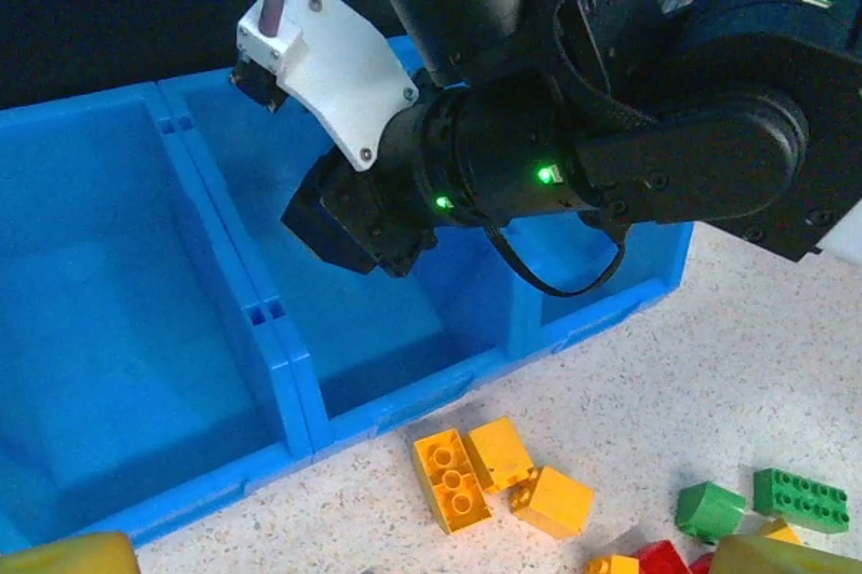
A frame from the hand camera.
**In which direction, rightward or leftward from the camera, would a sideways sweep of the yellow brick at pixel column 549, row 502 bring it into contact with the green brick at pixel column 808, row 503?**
Rightward

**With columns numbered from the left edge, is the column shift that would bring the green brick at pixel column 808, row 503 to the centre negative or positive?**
Negative

